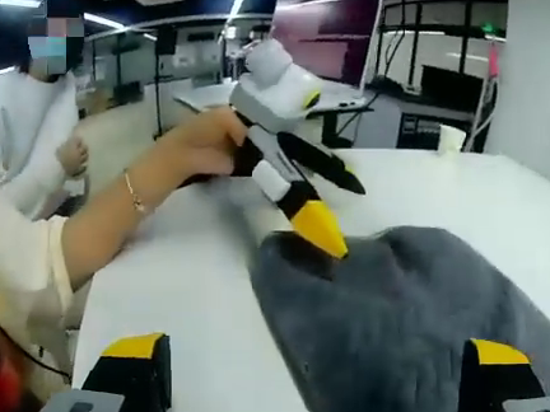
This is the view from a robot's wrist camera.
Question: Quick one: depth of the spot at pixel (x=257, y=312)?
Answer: 21.7cm

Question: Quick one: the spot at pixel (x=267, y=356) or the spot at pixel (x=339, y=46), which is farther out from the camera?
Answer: The spot at pixel (x=339, y=46)

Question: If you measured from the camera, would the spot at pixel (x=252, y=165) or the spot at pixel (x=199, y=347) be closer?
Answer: The spot at pixel (x=199, y=347)

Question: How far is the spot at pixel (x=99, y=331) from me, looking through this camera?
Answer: 18.5cm

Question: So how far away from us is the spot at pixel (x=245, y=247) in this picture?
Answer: 29.3cm

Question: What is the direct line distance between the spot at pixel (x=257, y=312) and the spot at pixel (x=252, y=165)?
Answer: 13.9cm

